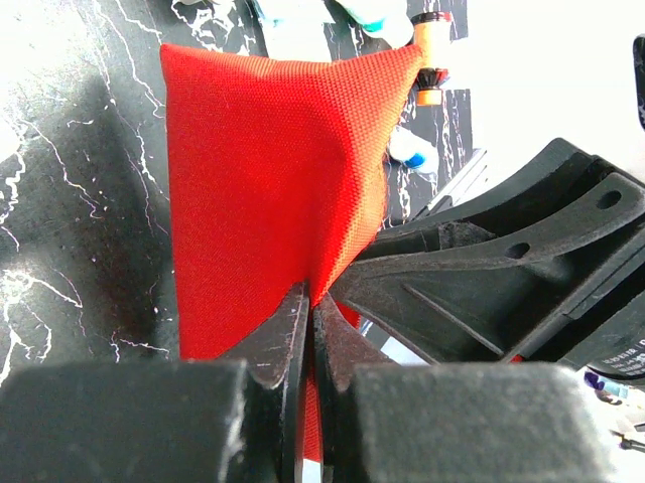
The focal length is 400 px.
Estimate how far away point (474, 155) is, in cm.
71.3
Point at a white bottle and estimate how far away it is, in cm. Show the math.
Position in the image: (410, 150)
Opposite edges: (408, 166), (424, 138)
Size in the image = √((424 - 408)² + (166 - 138)²) = 32 px
Physical size ≈ 3.7 cm
Distance from the camera = focal length · physical size / size in the image = 400 · 3.7 / 32 = 46.2 cm
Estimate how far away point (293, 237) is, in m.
0.141
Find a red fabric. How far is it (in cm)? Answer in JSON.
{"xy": [276, 143], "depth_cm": 13.4}
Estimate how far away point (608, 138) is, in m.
0.626
